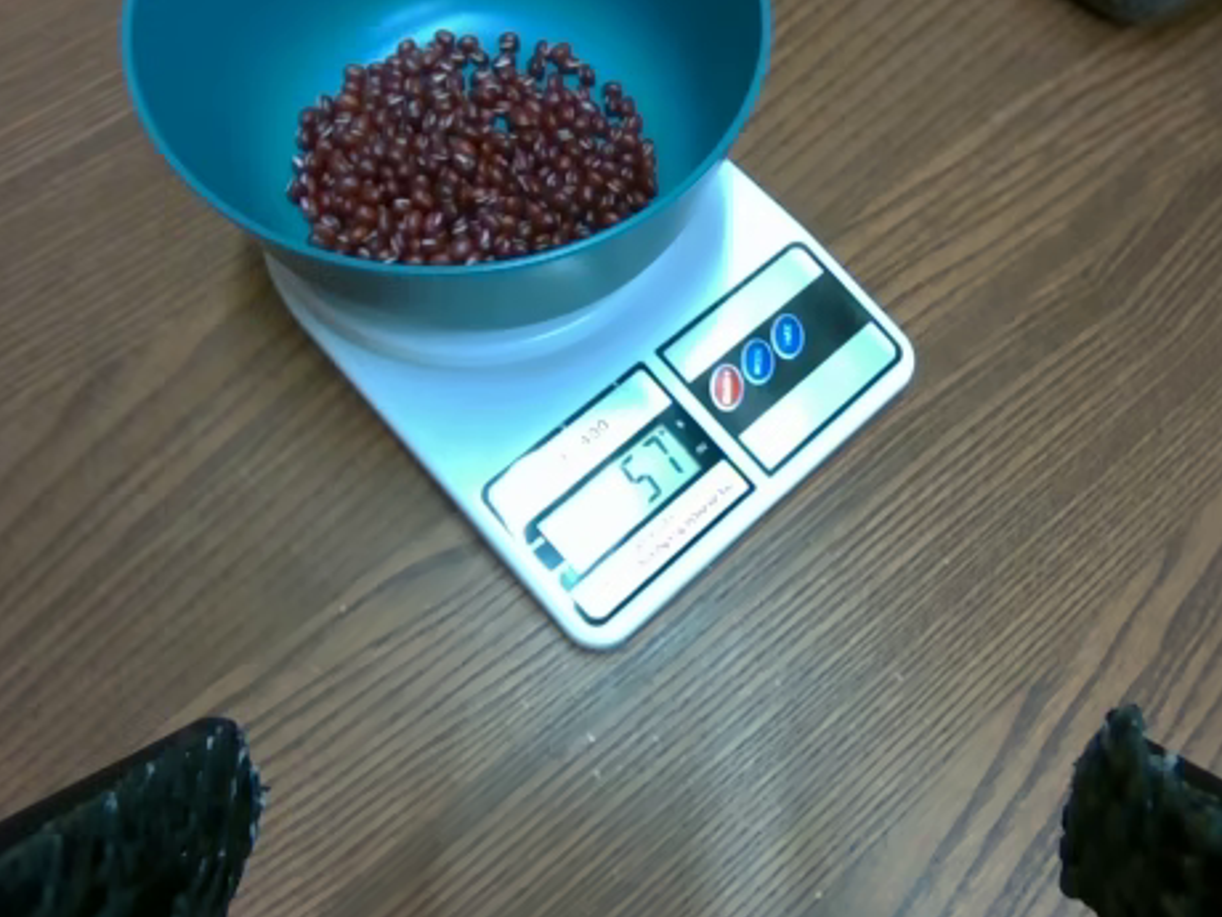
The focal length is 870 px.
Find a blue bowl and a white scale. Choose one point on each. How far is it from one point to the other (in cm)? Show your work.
Blue bowl: pixel (240, 49), depth ~ 25.7 cm
White scale: pixel (612, 426), depth ~ 27.4 cm
Gap in the image plane ~ 15.8 cm
Depth gap = 27.4 - 25.7 = 1.7 cm
Distance = sqrt(gap in the image plane**2 + depth gap**2) = sqrt(15.8**2 + 1.7**2) = 15.9 cm
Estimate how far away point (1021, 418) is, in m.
0.308
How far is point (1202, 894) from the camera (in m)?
0.076
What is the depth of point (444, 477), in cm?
26.6
